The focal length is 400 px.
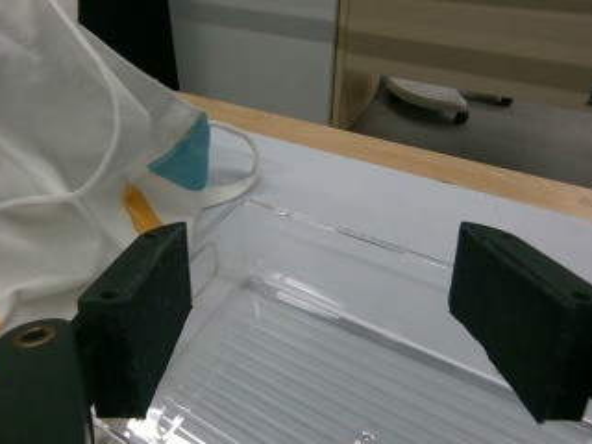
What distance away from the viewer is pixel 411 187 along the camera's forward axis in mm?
415

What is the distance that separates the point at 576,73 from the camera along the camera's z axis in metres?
1.178

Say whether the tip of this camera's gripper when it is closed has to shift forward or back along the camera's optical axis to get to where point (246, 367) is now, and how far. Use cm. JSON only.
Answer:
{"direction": "forward", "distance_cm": 14.5}

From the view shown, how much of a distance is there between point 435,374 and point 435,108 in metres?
1.743

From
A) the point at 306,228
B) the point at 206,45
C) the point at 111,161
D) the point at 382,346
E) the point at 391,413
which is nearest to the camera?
the point at 111,161

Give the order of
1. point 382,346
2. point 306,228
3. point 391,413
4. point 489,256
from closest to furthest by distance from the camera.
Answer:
1. point 489,256
2. point 391,413
3. point 382,346
4. point 306,228

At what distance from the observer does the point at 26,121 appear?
8.75 inches

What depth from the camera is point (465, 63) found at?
4.260 feet

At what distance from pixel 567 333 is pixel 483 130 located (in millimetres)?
1927

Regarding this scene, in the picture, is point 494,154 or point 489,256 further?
point 494,154

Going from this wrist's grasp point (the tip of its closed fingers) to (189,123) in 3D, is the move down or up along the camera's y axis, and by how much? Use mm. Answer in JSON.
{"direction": "up", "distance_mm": 75}

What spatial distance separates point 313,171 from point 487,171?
209 millimetres

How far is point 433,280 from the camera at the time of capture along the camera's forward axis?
0.319 meters

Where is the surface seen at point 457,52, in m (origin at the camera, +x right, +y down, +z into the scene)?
(0.517, -0.541, 1.290)

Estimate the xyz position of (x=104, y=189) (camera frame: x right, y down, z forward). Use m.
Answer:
(-0.126, -0.021, 0.261)

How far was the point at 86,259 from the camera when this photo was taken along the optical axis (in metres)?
0.242

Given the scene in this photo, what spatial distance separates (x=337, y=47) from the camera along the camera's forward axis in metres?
1.430

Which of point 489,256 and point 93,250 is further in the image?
point 93,250

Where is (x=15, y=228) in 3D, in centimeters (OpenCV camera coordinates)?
(-16.7, 0.4, 23.4)

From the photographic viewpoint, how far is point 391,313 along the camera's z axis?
0.962 feet

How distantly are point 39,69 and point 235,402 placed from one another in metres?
0.215

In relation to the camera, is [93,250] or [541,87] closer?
[93,250]

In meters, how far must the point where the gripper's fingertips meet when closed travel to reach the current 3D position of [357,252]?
0.234

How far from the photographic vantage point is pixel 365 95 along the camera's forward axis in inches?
72.73

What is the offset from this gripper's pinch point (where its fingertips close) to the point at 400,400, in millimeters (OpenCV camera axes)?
(57, 102, 131)

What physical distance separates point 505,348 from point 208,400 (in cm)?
20.1

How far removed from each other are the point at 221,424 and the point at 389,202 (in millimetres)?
252
